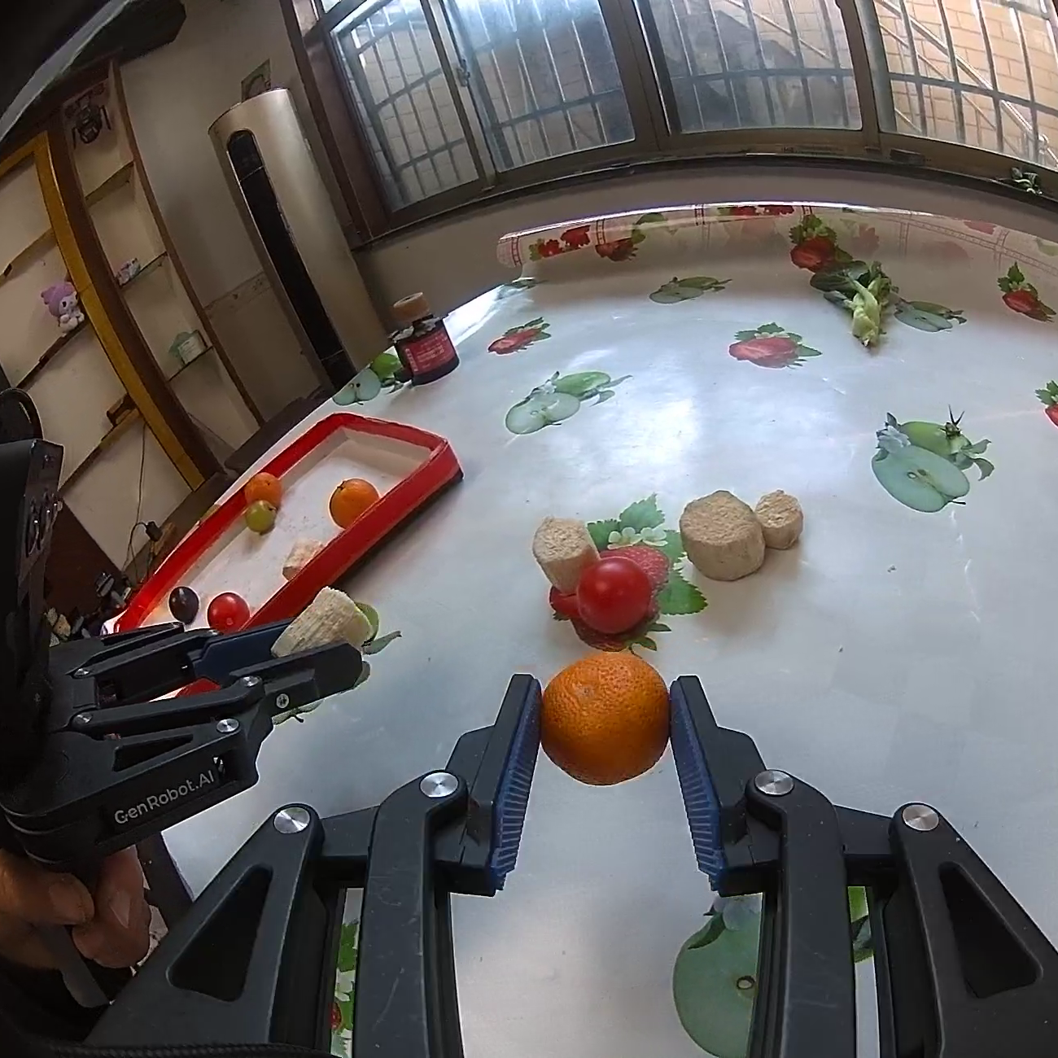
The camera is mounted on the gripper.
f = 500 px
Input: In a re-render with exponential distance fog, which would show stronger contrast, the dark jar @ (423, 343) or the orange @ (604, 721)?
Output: The orange.
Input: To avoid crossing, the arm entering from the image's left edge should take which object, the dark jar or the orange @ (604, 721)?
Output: The dark jar.
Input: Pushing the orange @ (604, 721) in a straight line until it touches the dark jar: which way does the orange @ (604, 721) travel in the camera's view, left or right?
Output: Left.
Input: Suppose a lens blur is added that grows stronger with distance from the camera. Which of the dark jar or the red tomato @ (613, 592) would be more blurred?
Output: The dark jar.
